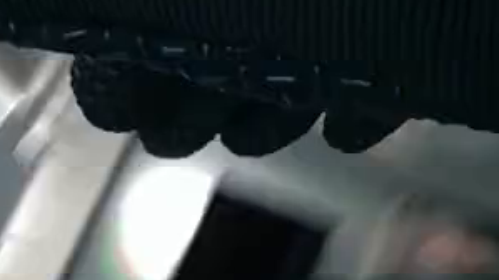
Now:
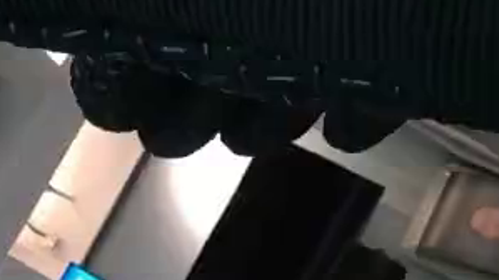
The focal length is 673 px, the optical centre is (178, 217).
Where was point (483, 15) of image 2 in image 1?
on the gripper
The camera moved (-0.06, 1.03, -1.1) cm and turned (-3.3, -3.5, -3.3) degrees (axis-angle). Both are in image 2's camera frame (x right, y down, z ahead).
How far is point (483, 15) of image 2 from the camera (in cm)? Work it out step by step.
Match in image 1: it moves with the camera, so can't triangulate
Depth ≈ 6.0 cm
